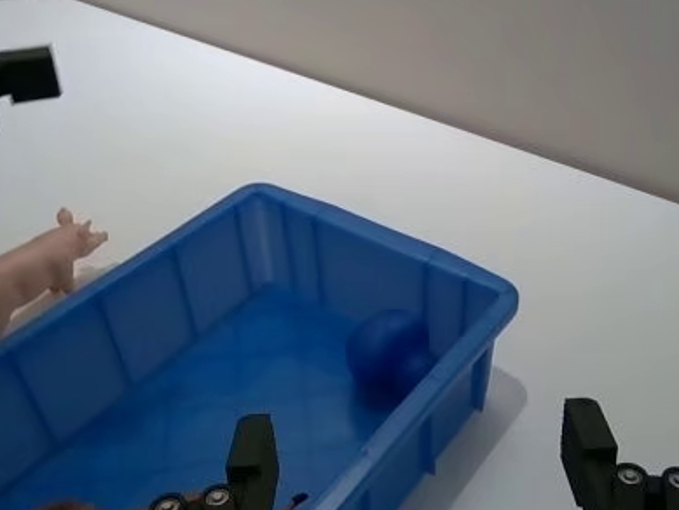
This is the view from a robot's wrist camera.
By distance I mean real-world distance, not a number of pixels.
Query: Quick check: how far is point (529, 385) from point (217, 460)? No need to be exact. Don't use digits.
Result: seventeen centimetres
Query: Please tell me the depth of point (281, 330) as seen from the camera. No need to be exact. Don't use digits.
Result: forty-one centimetres
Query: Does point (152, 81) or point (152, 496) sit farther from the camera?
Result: point (152, 81)
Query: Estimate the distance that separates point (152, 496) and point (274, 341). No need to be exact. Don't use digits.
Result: eleven centimetres
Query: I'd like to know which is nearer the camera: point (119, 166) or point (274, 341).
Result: point (274, 341)
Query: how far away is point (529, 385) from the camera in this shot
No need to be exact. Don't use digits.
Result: thirty-seven centimetres
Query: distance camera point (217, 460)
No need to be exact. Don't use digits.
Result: thirty-four centimetres
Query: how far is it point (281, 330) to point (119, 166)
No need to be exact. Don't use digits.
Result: twenty-five centimetres
